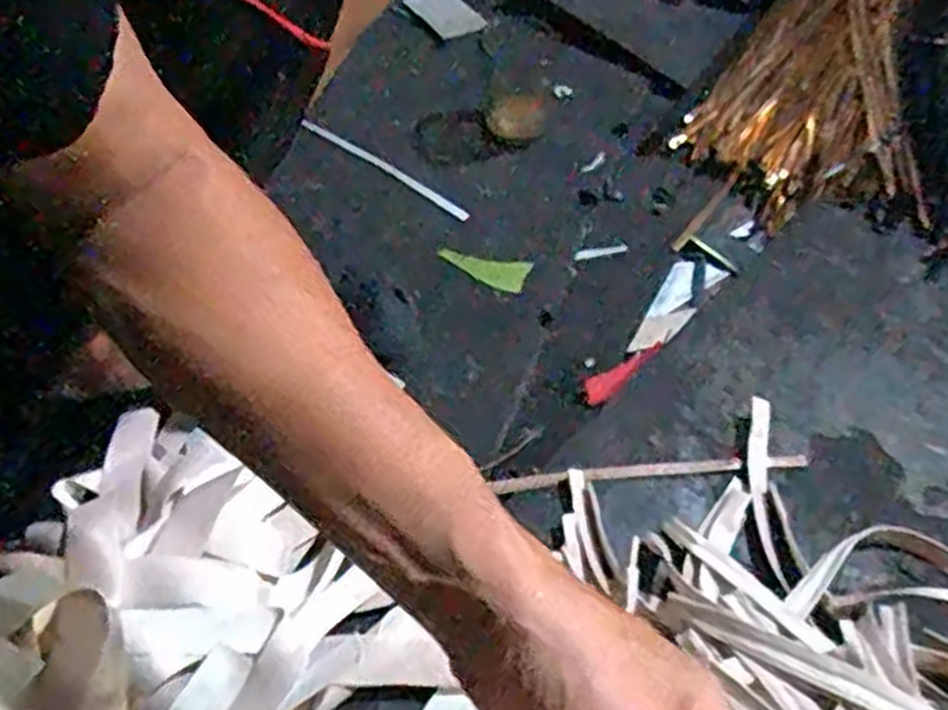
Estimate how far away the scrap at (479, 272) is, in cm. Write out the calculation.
Edges: (437, 253), (532, 269)
Real size ~ 7.7 cm
Apparent size = sqrt((532 - 437)**2 + (269 - 253)**2) = 96 px
Focal length ~ 860 px
Depth = focal length * real size / apparent size = 860 * 7.7 / 96 = 69.0 cm
